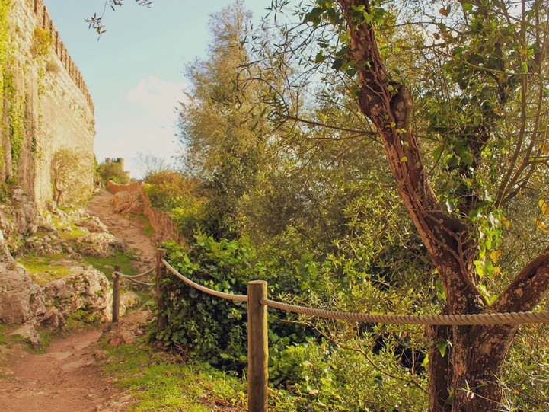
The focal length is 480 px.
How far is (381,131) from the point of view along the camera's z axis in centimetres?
284

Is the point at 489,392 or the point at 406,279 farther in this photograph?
the point at 406,279

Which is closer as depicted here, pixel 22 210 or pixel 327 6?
pixel 327 6

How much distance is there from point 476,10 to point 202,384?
3.67 meters

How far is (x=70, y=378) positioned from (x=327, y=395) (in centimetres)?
272

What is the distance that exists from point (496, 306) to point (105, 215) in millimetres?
21620

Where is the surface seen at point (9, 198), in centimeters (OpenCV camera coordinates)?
(-617, -18, 1119)

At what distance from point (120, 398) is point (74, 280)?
578 cm

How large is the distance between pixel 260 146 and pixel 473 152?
74.2 inches

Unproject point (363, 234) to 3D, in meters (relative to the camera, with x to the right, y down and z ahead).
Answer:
(0.87, 0.28, 4.72)

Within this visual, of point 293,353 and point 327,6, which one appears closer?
point 327,6

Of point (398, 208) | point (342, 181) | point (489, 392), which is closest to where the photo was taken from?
point (489, 392)

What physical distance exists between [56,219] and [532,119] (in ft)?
46.8

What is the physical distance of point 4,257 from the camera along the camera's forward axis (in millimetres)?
8901

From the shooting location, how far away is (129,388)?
4.30 m

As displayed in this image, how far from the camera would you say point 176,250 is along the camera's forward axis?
562 centimetres

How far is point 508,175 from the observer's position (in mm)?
2633

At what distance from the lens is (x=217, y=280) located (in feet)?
18.2

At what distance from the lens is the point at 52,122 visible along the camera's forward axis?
54.3 feet

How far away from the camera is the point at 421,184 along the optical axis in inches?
110

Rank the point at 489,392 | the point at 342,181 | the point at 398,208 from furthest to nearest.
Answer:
the point at 398,208 → the point at 342,181 → the point at 489,392

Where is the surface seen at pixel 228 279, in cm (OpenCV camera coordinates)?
(-54, 86, 565)

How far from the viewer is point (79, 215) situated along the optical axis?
17.3 metres
